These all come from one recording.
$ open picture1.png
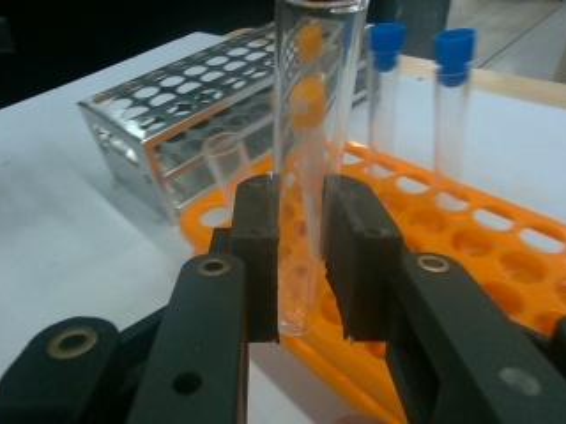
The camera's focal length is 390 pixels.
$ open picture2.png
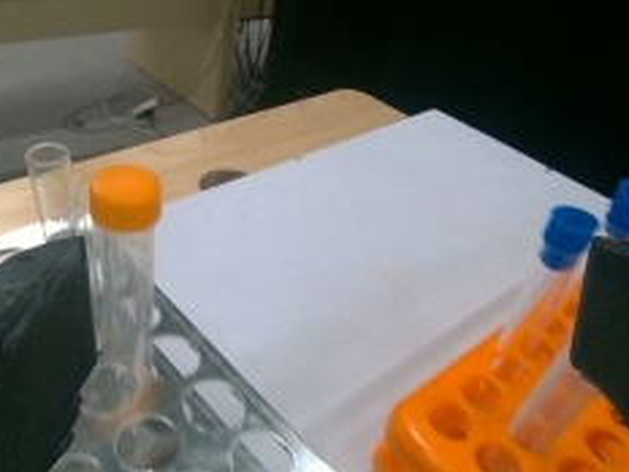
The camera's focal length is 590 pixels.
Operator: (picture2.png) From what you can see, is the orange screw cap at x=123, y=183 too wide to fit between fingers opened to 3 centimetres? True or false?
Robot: False
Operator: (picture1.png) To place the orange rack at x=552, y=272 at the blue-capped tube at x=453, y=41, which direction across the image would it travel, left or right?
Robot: left
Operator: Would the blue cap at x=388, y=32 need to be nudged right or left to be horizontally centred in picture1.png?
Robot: left
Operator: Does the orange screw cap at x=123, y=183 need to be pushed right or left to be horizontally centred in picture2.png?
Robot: right
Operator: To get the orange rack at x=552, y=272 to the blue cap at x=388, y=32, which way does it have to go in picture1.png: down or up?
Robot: up
